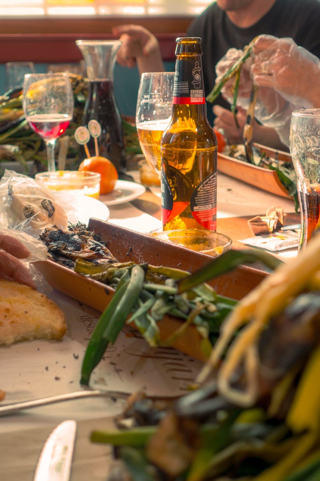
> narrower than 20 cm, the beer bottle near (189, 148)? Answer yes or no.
yes
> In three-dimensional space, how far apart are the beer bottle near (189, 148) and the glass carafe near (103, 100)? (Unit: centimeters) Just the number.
50.7
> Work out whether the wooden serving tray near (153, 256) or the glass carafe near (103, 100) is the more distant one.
glass carafe
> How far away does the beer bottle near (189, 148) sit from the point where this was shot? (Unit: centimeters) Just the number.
102.7
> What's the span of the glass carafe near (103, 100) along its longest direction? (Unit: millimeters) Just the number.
247
